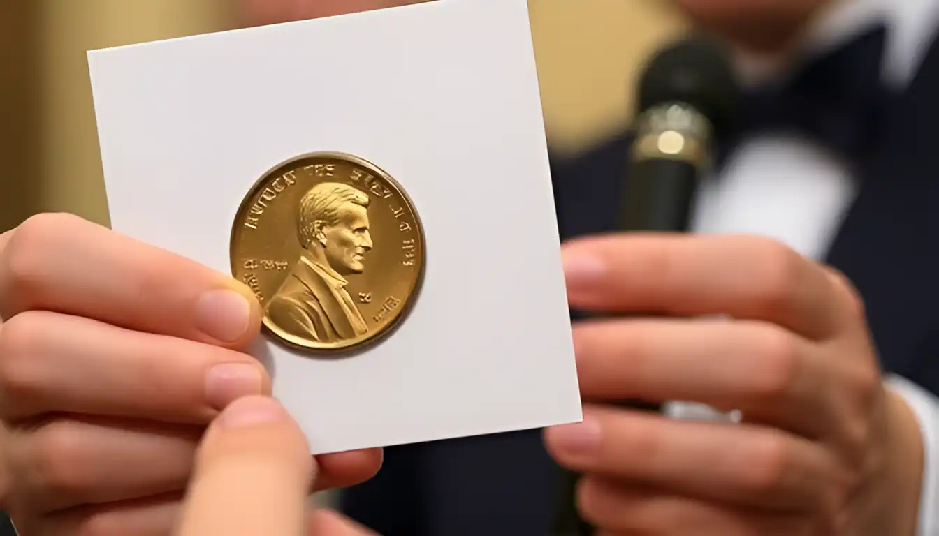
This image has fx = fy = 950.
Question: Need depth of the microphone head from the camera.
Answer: Approximately 439mm.

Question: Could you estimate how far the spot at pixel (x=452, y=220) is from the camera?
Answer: 318mm from the camera.

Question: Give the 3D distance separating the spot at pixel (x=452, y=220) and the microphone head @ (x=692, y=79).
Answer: They're about 177mm apart.

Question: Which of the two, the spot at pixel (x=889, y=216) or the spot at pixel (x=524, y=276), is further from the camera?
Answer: The spot at pixel (x=889, y=216) is more distant.

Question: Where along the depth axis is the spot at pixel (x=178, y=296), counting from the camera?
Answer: Depth: 310mm.

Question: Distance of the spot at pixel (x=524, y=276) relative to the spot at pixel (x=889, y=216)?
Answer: 332mm or so.

